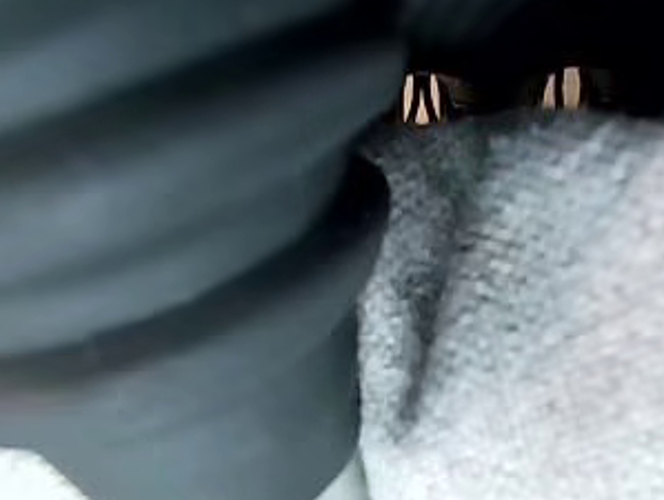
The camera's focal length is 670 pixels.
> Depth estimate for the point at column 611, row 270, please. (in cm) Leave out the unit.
6.2
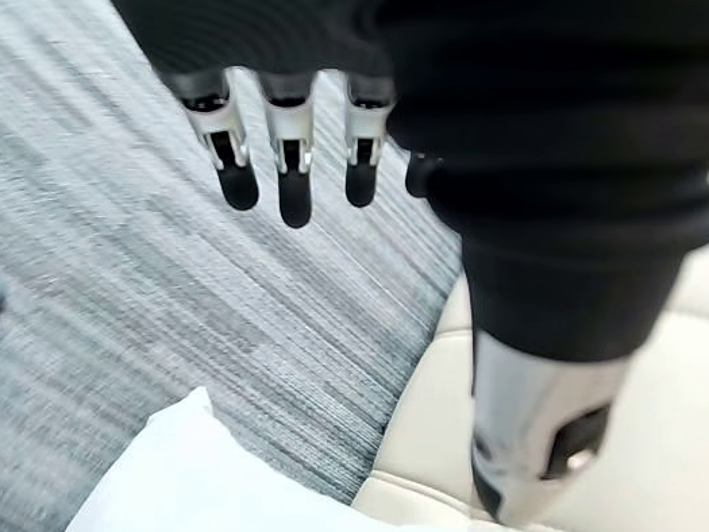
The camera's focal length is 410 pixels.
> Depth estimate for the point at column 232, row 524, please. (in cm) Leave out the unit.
24.5
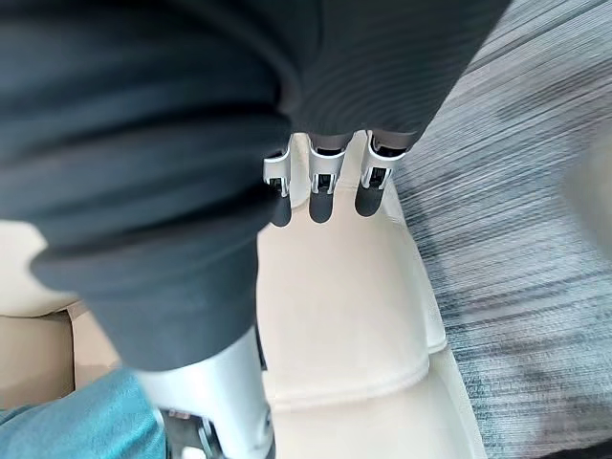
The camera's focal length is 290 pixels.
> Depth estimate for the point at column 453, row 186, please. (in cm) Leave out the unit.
56.5
